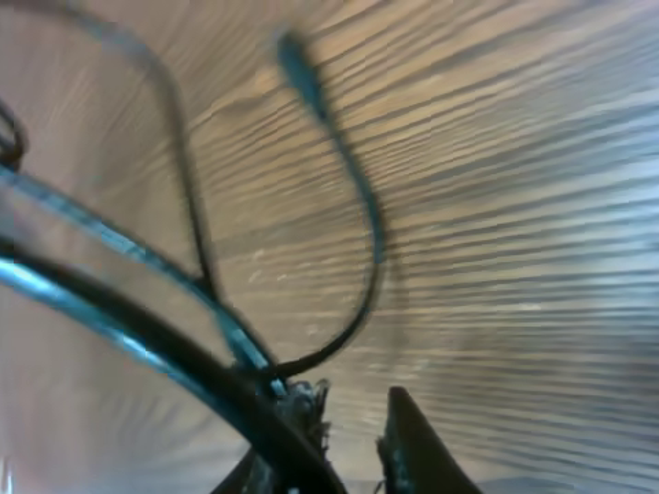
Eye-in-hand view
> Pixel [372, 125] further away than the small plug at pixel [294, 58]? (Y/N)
N
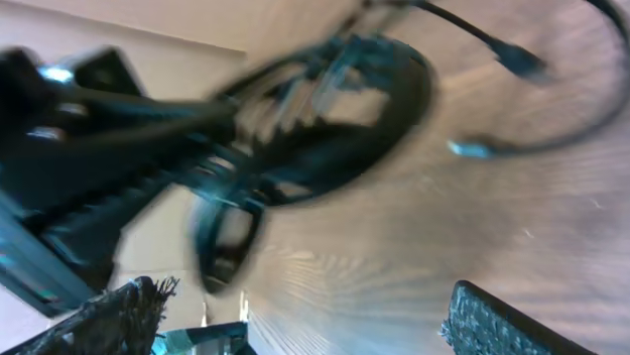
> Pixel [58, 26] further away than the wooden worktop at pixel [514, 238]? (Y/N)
Y
